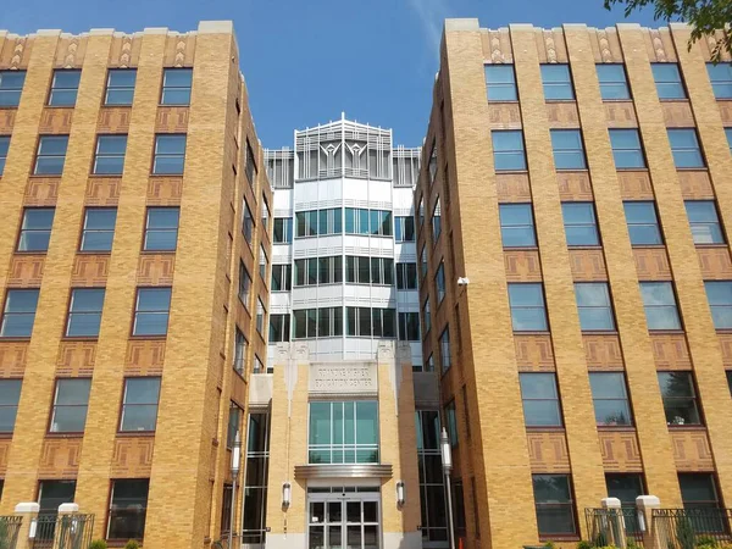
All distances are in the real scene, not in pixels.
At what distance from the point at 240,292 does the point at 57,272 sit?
378 inches

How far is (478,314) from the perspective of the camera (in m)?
24.7

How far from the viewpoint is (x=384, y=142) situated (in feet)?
154

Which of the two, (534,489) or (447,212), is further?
(447,212)

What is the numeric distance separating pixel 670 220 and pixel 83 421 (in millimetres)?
26683

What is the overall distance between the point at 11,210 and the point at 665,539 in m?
29.5

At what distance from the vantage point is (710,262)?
25.6 metres

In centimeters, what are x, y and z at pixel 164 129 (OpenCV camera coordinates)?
(-993, -711, 2858)

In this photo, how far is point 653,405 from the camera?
76.0ft

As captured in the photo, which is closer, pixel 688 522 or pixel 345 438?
pixel 688 522

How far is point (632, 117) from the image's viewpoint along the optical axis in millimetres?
28000

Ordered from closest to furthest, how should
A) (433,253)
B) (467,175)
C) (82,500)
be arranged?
1. (82,500)
2. (467,175)
3. (433,253)

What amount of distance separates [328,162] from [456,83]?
19.1m

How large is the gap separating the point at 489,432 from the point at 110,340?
16170 millimetres

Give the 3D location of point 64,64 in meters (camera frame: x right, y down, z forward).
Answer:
(-15.45, -10.77, 29.72)

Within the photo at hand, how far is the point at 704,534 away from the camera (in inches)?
749

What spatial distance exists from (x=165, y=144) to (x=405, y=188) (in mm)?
21289

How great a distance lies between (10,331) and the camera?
25.1 m

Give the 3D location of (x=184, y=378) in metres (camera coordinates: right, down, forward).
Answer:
(-7.54, 4.34, 24.17)

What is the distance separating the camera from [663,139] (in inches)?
1083

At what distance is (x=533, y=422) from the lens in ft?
76.1

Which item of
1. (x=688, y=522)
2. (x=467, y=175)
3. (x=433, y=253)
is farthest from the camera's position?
(x=433, y=253)

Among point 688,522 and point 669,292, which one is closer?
point 688,522
